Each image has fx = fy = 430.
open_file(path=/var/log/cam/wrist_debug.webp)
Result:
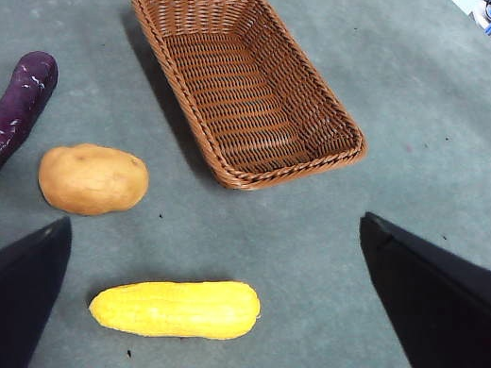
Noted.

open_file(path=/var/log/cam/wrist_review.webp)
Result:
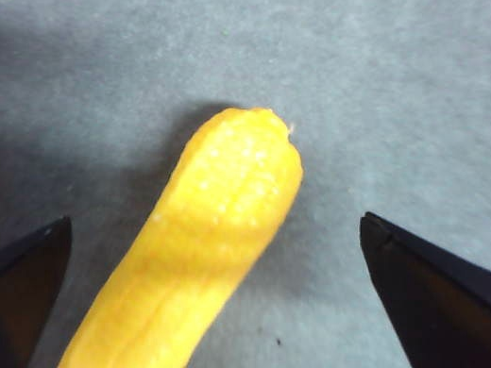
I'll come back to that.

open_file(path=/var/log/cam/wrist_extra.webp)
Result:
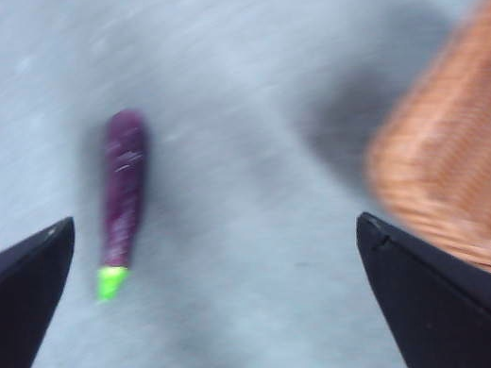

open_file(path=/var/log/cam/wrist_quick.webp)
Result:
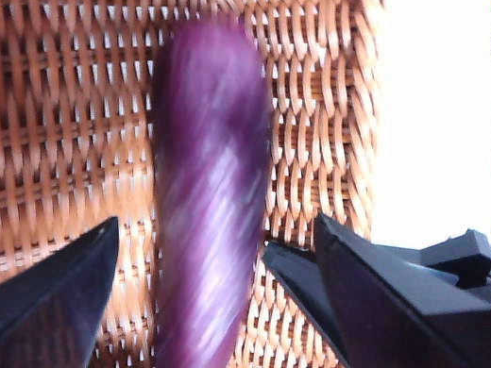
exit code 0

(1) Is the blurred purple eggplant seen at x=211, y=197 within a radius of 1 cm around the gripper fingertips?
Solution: No.
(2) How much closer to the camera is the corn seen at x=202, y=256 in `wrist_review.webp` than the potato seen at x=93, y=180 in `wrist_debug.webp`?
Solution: 22.0 cm.
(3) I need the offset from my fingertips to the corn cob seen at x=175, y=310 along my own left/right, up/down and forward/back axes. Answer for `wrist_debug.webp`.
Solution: Left 3.2 cm; down 16.2 cm; forward 14.5 cm.
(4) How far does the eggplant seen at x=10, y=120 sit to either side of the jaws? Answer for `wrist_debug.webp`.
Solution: Left 18.4 cm.
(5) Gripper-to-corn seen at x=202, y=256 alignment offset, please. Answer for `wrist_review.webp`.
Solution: Left 0.5 cm; down 0.9 cm.
